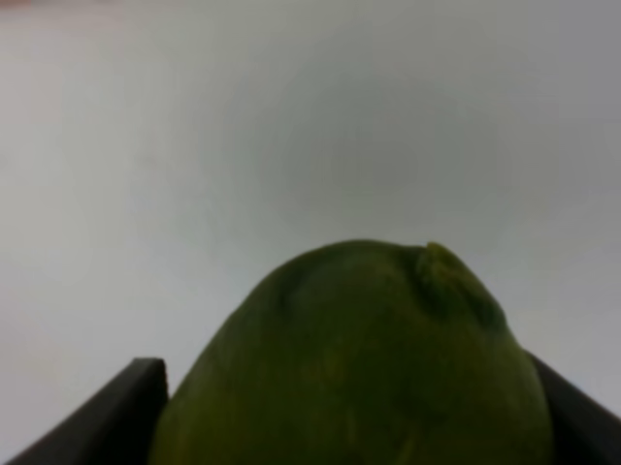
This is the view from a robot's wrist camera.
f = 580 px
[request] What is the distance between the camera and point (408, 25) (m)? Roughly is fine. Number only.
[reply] 0.17
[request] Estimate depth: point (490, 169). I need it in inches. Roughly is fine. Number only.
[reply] 7
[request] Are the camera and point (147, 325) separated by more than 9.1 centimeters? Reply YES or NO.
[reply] YES.
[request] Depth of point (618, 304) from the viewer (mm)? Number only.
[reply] 205
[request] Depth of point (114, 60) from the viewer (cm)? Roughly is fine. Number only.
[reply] 17
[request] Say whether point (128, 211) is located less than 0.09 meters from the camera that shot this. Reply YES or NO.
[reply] NO.
